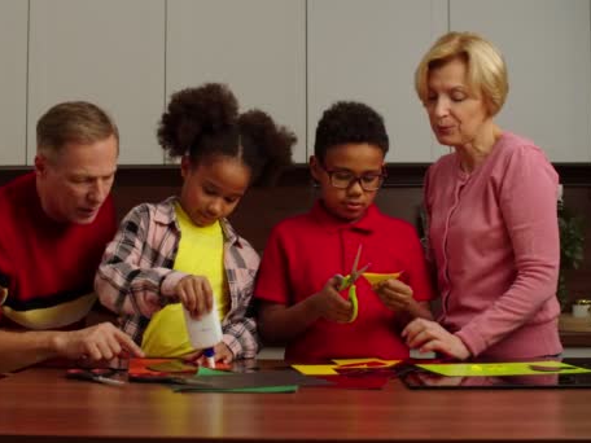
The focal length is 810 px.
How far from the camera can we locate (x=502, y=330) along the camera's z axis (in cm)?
135

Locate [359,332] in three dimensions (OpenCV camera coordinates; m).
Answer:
(0.12, 0.22, 1.58)

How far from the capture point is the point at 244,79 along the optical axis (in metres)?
2.68

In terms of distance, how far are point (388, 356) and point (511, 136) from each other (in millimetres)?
475

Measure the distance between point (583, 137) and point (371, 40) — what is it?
0.76 metres

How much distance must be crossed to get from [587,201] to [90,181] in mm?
2090

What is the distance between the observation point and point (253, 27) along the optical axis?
2.69 metres

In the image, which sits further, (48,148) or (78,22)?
(78,22)

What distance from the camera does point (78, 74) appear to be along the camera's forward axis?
2683 mm

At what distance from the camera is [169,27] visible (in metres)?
2.69

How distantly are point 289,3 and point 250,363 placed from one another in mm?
1658

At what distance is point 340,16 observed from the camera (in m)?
2.69

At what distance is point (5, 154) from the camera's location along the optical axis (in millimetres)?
2684

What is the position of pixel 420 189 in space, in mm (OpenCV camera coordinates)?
(452, -115, 2963)

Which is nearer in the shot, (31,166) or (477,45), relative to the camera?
(477,45)

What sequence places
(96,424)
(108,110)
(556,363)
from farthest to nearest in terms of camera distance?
(108,110)
(556,363)
(96,424)

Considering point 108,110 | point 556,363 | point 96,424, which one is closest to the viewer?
point 96,424

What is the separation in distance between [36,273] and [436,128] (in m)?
0.77

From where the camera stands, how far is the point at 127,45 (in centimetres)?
269

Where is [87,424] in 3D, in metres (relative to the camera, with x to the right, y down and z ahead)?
(-0.21, 0.20, 0.80)

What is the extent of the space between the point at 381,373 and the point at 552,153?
1.73 meters

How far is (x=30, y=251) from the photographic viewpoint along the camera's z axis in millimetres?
1464

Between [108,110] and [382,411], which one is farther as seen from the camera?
[108,110]
